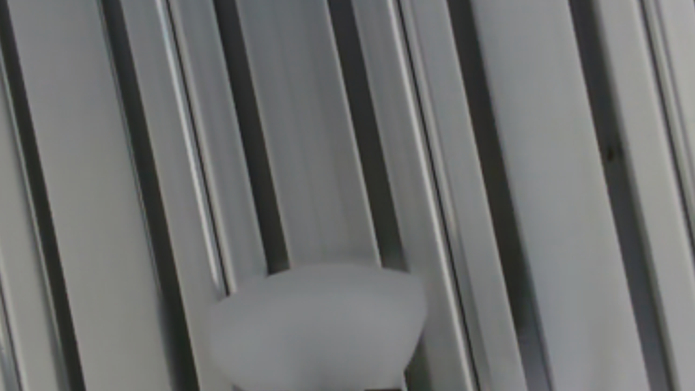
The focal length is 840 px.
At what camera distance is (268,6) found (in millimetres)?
293

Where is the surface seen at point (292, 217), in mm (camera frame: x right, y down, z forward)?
(-19, 8, 293)

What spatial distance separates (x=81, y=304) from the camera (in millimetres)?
298

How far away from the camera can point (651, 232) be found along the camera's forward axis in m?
0.29

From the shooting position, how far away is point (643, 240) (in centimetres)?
28.7

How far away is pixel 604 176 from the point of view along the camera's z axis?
287 mm

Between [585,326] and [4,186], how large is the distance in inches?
8.20

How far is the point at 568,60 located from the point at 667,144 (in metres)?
0.04

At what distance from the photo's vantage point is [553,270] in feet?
0.95

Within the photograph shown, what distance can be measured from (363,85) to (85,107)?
9.9 centimetres

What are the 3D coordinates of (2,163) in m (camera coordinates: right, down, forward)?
(-0.122, -0.011, 0.299)

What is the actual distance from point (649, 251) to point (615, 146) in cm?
3.7

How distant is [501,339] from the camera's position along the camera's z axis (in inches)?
11.40

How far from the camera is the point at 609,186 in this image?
0.29m

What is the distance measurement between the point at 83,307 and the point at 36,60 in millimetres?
89

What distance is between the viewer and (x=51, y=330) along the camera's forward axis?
29.8 cm

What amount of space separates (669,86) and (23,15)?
225 millimetres

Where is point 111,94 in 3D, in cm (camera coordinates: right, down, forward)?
(-8.3, -3.6, 29.6)
